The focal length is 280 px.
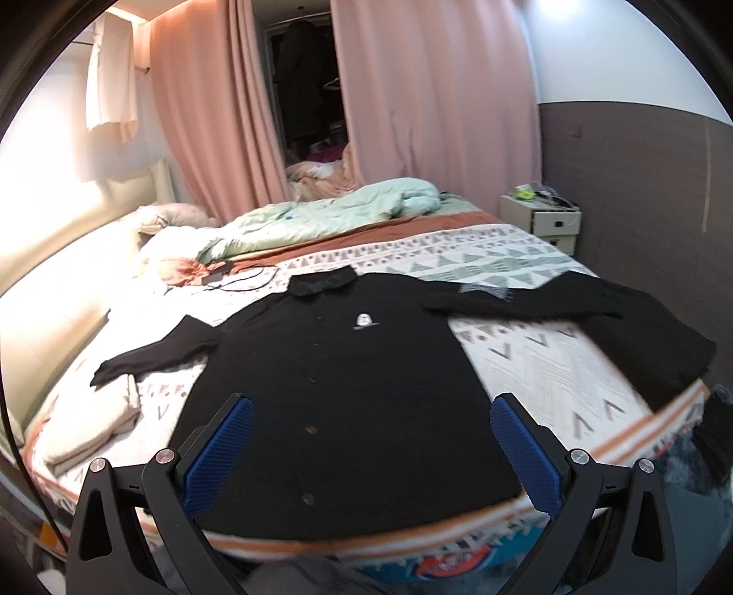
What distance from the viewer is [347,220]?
4.033 ft

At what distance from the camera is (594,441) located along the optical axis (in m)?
0.275

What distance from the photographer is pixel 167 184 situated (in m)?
1.395

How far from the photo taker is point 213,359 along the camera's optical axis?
1.768 ft

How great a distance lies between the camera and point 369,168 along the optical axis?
1.437m

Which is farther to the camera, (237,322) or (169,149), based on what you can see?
(169,149)

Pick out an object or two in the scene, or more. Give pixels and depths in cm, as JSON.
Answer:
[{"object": "bed", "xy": [527, 366], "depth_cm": 42.0}, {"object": "black shirt", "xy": [348, 366], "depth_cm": 47.9}]

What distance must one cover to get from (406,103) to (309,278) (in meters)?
1.335

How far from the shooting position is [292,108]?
1.590 meters

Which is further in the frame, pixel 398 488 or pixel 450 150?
pixel 450 150

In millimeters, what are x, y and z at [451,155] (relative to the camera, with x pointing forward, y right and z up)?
(1532, 505, 1018)

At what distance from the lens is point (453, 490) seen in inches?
10.69

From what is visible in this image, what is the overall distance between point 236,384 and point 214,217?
5.228 ft

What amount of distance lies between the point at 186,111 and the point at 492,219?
6.584 feet

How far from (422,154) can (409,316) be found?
4.516ft

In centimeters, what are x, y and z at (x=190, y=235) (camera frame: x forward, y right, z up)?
(114.8, -88.6, 40.3)

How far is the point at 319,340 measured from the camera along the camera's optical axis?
551mm

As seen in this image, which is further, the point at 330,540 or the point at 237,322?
the point at 237,322
